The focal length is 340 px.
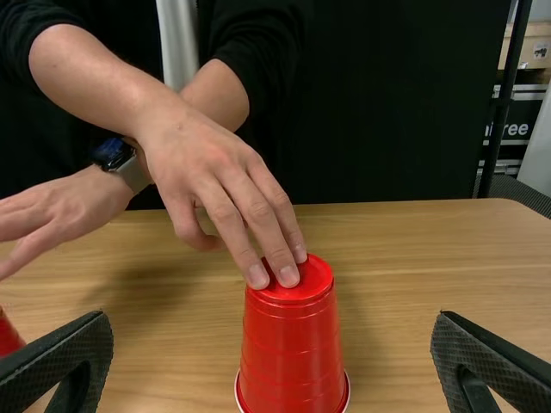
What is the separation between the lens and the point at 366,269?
0.438 m

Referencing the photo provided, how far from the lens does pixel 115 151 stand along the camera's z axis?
34.5 centimetres

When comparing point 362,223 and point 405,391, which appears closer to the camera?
point 405,391

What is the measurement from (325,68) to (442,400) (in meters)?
0.692

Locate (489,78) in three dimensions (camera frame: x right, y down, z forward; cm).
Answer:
(53.7, -31.7, 80.8)

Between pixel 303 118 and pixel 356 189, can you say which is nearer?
pixel 303 118

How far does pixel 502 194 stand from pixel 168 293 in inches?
66.71

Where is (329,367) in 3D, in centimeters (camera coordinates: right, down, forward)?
(4.2, 11.4, 23.7)

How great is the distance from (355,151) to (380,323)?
1.883 ft

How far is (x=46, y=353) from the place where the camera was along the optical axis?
0.228 feet

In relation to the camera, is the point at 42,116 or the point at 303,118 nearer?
the point at 42,116

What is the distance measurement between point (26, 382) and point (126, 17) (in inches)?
23.86

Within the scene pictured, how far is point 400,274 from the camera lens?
427 mm

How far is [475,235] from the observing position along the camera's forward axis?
1.672 feet

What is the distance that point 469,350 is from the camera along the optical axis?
7.6 centimetres

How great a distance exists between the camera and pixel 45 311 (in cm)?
38.4

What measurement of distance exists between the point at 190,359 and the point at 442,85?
825 mm

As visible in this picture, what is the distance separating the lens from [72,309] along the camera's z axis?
385 millimetres

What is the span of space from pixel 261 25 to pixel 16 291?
45.7 cm

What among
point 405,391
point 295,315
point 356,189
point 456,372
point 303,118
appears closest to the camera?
point 456,372

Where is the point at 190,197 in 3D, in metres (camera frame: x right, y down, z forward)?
(-0.059, -0.008, 0.249)

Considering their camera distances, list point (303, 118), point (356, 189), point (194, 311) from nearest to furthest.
point (194, 311) < point (303, 118) < point (356, 189)

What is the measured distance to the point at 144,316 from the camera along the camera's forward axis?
37.1cm
